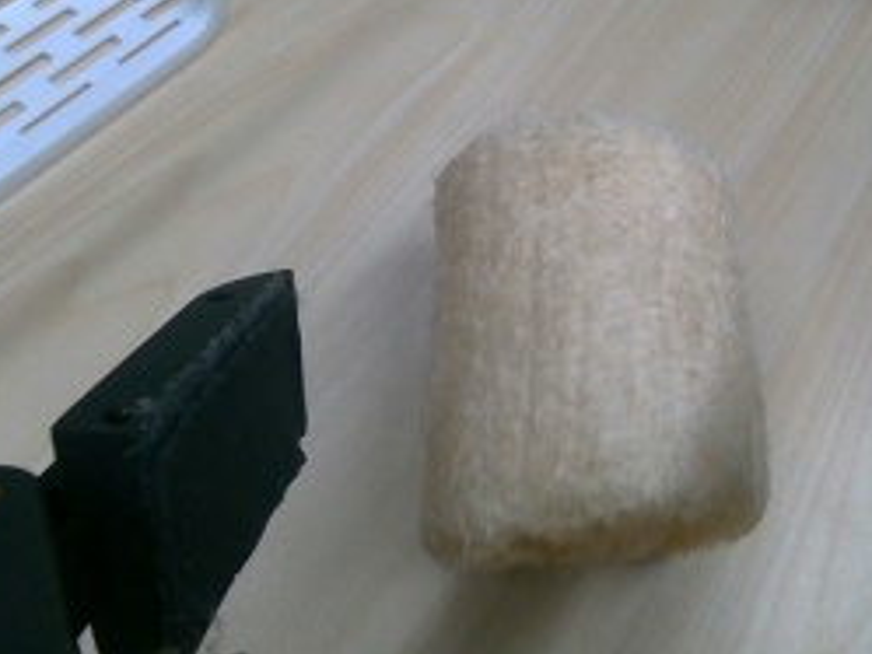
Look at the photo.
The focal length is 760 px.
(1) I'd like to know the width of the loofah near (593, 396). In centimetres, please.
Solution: Probably around 5.5 cm.
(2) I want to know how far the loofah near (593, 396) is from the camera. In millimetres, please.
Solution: I'd say 114 mm.
